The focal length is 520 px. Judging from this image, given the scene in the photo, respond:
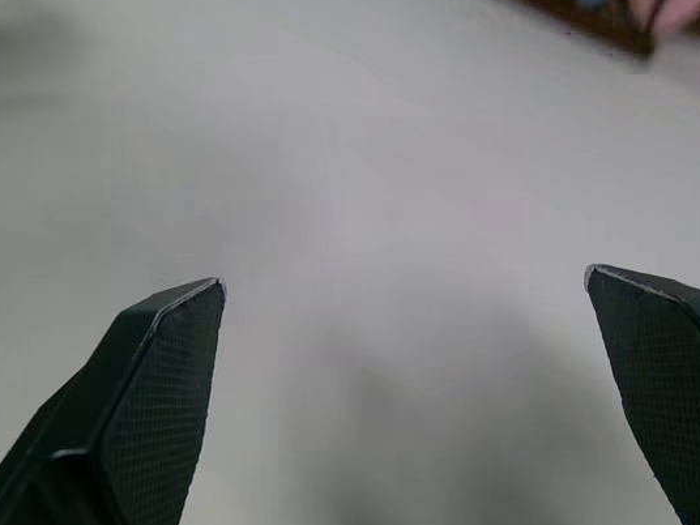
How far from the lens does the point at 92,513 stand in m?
0.060

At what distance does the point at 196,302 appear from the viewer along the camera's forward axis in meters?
0.087

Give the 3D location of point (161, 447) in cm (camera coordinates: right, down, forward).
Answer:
(-2.6, 2.5, 7.1)

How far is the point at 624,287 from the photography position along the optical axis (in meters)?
0.089

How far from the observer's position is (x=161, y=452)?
0.232 ft

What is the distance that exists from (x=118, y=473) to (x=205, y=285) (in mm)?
40

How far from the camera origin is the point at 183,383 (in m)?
0.079

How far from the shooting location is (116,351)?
68 millimetres

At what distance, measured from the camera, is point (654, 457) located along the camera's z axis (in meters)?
0.079

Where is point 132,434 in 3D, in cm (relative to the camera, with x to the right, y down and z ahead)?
(-2.7, 2.1, 6.4)

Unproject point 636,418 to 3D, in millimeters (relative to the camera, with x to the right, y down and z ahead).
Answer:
(48, 26, 84)

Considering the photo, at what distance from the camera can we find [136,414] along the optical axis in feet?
0.213

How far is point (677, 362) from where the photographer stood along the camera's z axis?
7.4cm
